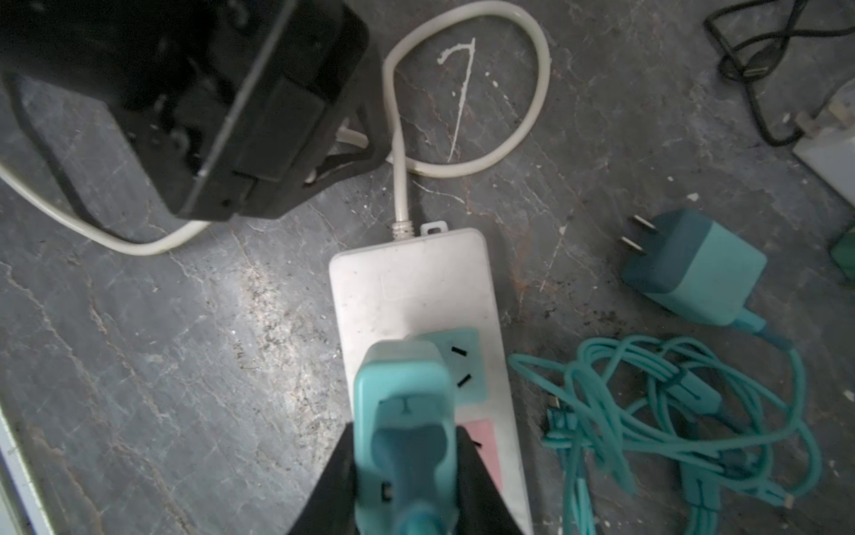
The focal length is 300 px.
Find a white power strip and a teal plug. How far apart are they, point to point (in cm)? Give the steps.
White power strip: at (413, 277), depth ≈ 14.6 cm
Teal plug: at (401, 393), depth ≈ 7.4 cm
Gap in the image plane ≈ 2.5 cm
Depth gap = 14.6 − 7.4 = 7.2 cm
Straight-line distance = √(gap in the image plane² + depth gap²) = √(2.5² + 7.2²) = 7.6 cm
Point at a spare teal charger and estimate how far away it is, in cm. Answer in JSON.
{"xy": [693, 268], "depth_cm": 14.9}
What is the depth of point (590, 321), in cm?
17.4
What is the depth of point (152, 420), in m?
0.175
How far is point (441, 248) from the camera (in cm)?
14.6
